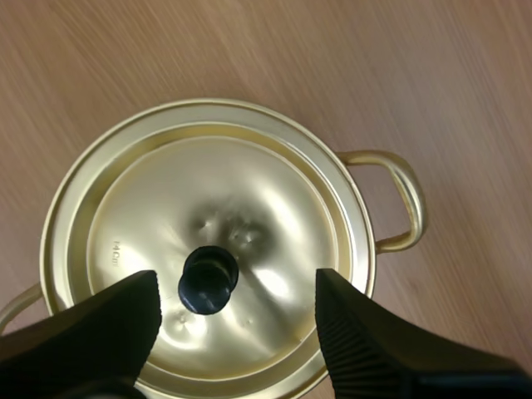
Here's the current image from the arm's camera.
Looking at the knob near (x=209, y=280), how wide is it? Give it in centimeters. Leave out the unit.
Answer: 2.4
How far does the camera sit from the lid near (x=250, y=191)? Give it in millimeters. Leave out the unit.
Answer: 165
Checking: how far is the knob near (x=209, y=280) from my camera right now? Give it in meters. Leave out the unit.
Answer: 0.140
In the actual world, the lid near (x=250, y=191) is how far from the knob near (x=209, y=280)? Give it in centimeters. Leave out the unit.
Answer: 4.9
